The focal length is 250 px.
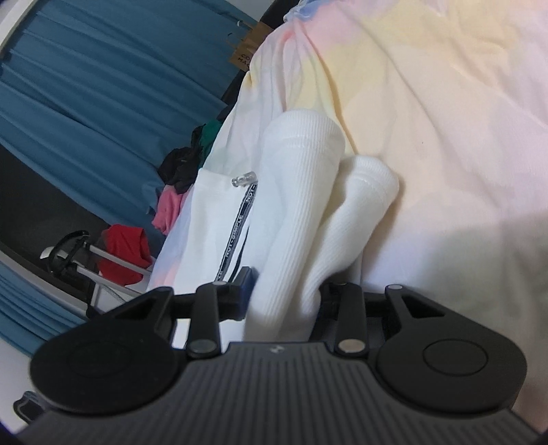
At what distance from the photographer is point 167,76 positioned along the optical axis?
1.383 m

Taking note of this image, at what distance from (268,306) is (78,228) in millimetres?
1980

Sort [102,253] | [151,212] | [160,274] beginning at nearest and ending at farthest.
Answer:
[160,274] → [102,253] → [151,212]

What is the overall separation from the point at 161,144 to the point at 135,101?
1.179ft

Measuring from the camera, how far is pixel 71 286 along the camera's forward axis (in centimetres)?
146.4

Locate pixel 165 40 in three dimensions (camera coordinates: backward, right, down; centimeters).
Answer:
(-131.0, -77.1, -120.1)

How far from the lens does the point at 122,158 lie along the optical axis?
4.497ft

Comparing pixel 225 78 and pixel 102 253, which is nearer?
pixel 102 253

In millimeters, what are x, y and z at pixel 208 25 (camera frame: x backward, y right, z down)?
(-1411, -509, -1374)

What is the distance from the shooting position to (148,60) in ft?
4.203

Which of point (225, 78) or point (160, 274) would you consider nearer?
point (160, 274)

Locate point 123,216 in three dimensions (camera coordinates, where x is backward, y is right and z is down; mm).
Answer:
(-1398, -977, 2)

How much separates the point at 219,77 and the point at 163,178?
2.566 feet

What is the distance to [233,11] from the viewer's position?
144.4 centimetres

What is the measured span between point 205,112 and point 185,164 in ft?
1.770

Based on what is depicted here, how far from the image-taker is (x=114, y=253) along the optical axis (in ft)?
3.775

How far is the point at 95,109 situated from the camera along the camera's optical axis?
4.020 feet

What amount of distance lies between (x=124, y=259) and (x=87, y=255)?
0.695ft

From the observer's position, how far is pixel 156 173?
1483mm

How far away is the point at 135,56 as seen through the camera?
1237mm

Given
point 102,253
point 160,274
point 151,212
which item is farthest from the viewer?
point 151,212

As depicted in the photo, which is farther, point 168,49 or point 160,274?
point 168,49

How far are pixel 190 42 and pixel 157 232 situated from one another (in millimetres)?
1302
